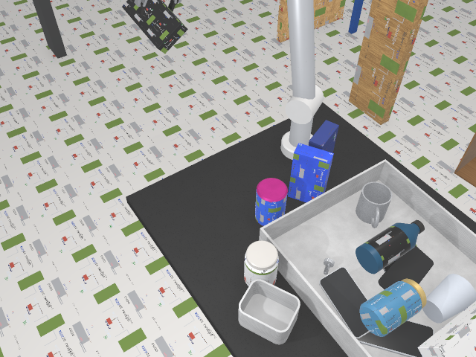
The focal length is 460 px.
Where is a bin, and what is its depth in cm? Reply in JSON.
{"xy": [268, 311], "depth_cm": 100.0}
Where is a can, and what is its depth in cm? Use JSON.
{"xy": [270, 200], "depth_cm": 106.9}
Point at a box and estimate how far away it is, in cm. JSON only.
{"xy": [157, 23], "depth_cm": 122.2}
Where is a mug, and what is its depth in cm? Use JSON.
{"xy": [370, 209], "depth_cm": 111.7}
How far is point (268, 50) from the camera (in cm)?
277.1
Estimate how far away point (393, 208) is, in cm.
118.9
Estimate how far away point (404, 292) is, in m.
0.92
